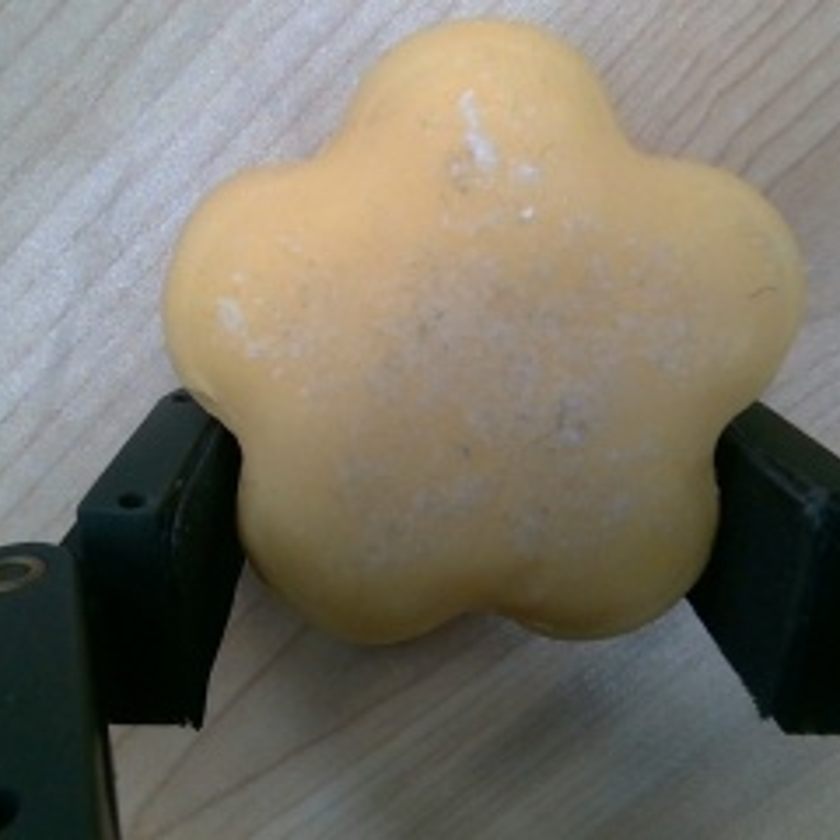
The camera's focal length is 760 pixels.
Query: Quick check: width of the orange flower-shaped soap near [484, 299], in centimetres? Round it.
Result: About 6 cm.
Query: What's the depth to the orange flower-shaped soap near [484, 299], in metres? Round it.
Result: About 0.07 m.
